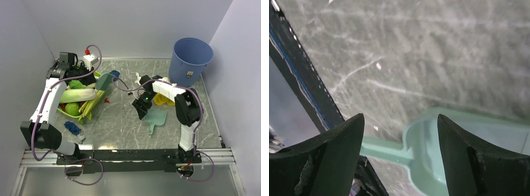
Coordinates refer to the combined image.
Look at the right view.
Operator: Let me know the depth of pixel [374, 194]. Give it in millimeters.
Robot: 377 mm
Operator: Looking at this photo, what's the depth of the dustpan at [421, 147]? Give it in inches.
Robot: 9.0 in
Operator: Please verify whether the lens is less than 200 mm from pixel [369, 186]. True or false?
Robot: false
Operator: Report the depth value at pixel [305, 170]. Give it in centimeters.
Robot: 6.8 cm
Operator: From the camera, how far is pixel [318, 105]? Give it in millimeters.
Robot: 337 mm
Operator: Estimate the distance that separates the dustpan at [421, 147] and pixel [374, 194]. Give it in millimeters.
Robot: 219 mm
